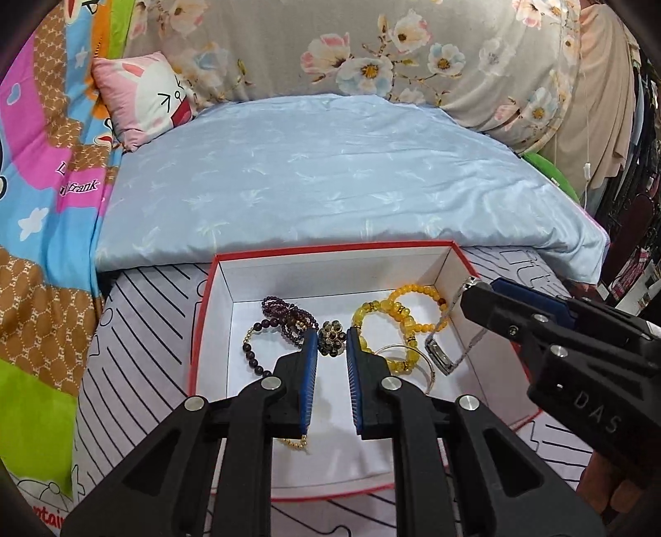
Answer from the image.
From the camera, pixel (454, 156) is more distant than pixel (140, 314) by 31.3 cm.
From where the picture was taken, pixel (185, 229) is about 26.6 cm away.
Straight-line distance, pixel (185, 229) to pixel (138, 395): 19.4 cm.
